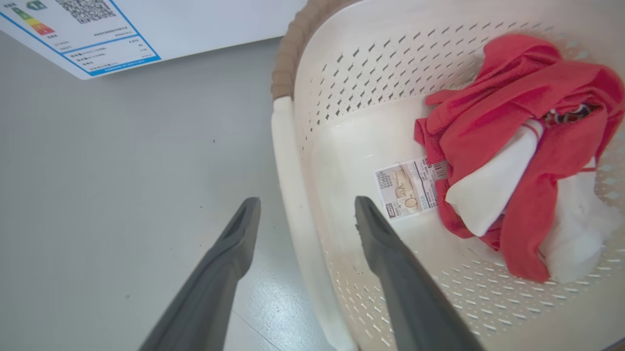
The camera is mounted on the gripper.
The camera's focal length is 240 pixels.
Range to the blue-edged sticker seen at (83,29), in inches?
6.9

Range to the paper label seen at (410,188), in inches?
9.9

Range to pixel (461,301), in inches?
7.3

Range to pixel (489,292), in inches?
7.5

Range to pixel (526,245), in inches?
7.3

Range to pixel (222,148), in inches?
9.7

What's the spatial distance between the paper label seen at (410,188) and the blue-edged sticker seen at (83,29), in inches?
12.7

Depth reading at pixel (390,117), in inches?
10.3

